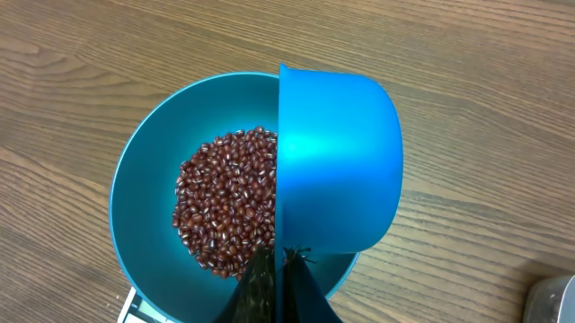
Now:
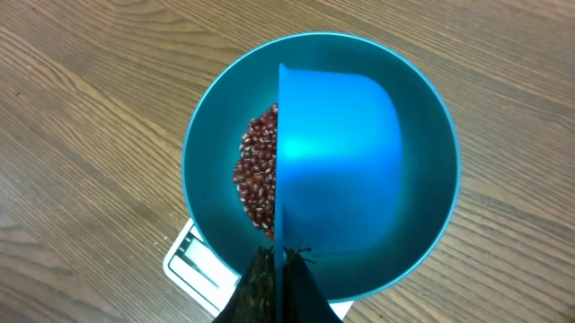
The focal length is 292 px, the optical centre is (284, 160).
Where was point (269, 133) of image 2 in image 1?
[201, 173]
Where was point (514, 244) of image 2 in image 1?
[447, 231]
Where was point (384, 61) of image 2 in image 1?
hidden
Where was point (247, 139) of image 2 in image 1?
[181, 182]
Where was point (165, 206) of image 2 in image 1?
[113, 264]
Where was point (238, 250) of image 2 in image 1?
[183, 297]
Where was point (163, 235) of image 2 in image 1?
[114, 295]
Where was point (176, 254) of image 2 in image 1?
[129, 312]
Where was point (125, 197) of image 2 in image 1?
[68, 263]
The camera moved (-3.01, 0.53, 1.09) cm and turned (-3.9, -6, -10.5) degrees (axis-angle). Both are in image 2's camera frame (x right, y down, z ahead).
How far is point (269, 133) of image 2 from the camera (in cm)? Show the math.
In image 1: (201, 173)
Lens distortion: small
Without the rotation = (201, 173) rotated by (3.9, 6, 10.5) degrees = (234, 141)
Parallax in x = 234 - 269 = -35 px
Pixels from centre = 234 - 284 = -50 px
Depth = (focal length * move right - pixels from centre * move ahead) / parallax = (292 * (-3.01) - (-50) * 1.09) / (-35) = (-878.92 - (-54.5)) / (-35) = -824.42 / (-35) = 23.6 cm
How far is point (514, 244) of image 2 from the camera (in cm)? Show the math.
In image 1: (447, 231)
Lens distortion: small
Without the rotation = (447, 231) rotated by (3.9, 6, 10.5) degrees = (471, 247)
Parallax in x = 471 - 514 = -43 px
Pixels from centre = 471 - 284 = 187 px
Depth = (focal length * move right - pixels from centre * move ahead) / parallax = (292 * (-3.01) - 187 * 1.09) / (-43) = (-878.92 - 203.83) / (-43) = -1082.75 / (-43) = 25.2 cm
